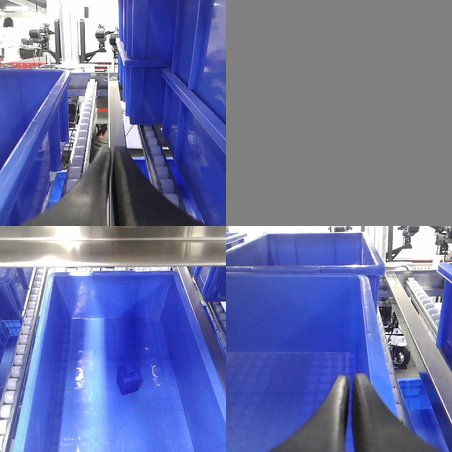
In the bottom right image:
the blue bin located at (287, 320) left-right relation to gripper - left
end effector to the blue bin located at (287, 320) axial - 33 centimeters
